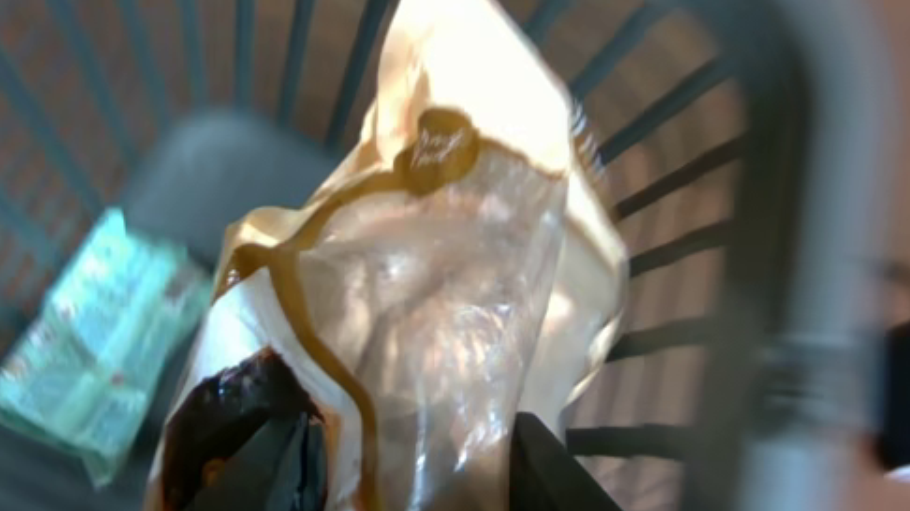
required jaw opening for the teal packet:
72 millimetres
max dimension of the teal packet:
119 millimetres
